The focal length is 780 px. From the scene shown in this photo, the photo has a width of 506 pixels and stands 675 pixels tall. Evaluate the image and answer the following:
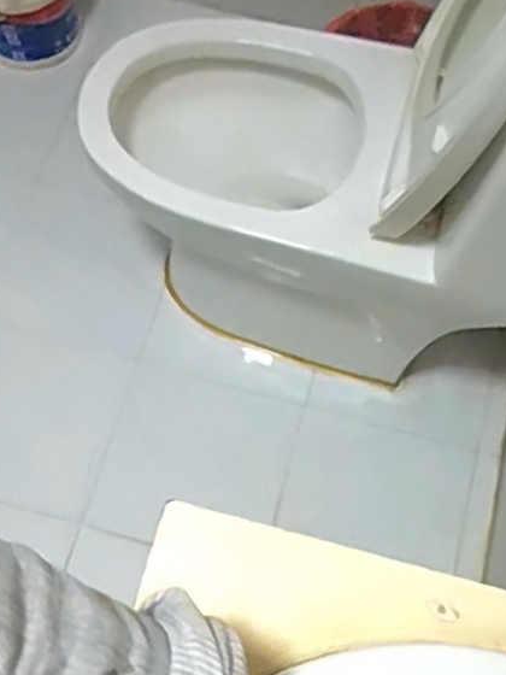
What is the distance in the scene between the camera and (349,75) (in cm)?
120.1

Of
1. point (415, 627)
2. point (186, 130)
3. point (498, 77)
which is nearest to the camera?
point (415, 627)

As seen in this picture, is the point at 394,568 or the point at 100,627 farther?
the point at 394,568

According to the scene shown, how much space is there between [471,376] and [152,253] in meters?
0.61

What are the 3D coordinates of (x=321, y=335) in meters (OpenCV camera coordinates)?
(0.113, 0.005, 1.339)

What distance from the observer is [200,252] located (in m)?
1.36

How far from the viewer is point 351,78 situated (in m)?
1.20

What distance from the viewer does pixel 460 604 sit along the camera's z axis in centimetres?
45.1

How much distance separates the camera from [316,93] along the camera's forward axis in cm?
122.2

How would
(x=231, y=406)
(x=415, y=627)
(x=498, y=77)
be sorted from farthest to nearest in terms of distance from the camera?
1. (x=231, y=406)
2. (x=498, y=77)
3. (x=415, y=627)

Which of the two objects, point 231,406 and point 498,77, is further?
point 231,406

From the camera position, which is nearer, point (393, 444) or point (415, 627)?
point (415, 627)

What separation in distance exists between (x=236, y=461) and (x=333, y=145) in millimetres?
583

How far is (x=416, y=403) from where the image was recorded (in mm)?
1357

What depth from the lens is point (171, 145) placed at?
50.32 inches

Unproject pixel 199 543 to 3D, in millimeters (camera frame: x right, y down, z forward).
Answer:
(-33, 126, 460)

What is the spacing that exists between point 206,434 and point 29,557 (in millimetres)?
1185

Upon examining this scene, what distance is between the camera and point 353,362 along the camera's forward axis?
4.381 feet

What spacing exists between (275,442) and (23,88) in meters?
0.91

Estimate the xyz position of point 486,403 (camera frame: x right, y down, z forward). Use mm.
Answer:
(385, 117, 1307)

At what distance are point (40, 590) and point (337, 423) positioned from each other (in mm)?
1140

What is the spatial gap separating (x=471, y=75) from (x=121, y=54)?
56.9 centimetres

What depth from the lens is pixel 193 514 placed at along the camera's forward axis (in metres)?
0.47
